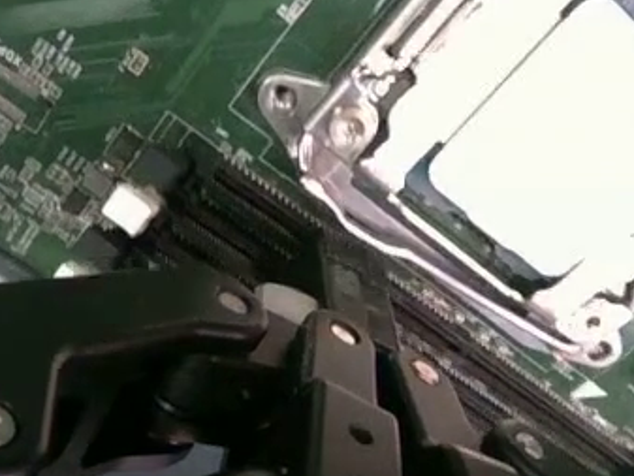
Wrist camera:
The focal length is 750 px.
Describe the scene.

A black mechanical gripper reaches over a green circuit board with long black slots. At the upper right, a shiny metal frame surrounds a brightly lit, washed-out surface. Small electronic components are scattered over the left side of the board.

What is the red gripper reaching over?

The gripper is black, not red, and it is over a circuit board.

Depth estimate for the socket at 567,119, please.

Maybe 14.1 cm.

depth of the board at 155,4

About 13.7 cm.

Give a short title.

Gripper at Work on Electronics

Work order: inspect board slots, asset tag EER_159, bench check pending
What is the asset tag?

The asset tag is EER_159.

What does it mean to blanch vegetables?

Boil briefly, then chill in ice water

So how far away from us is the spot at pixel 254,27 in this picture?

Depth: 13.9 cm.

